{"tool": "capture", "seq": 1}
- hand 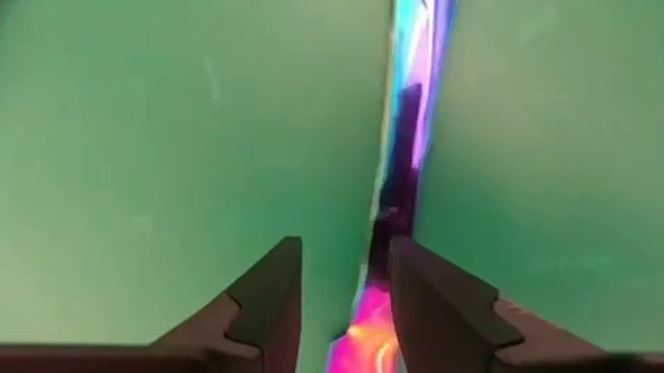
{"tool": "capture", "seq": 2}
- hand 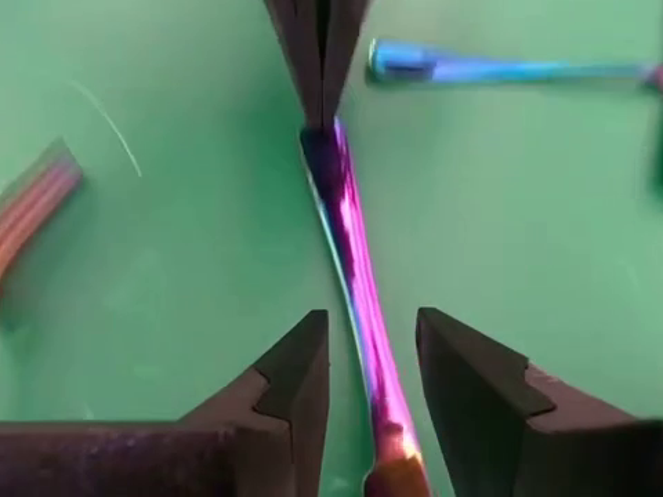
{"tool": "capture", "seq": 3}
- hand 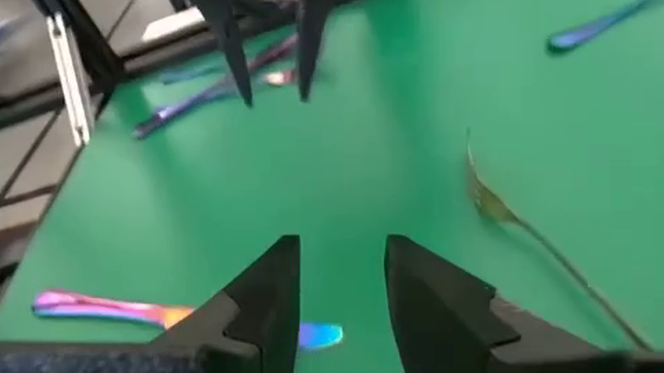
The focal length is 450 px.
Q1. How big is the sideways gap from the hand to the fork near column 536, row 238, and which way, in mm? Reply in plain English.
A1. 113 millimetres to the right, roughly.

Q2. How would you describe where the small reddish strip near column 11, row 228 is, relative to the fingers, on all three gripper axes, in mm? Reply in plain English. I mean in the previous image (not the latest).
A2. It needs 116 millimetres to the left, 11 millimetres up and 45 millimetres forward.

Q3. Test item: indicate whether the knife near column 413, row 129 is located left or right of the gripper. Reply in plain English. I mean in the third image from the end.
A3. Easy: right.

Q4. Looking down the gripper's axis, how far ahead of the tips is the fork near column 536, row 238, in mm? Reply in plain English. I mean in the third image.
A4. 112 millimetres along the approach axis.

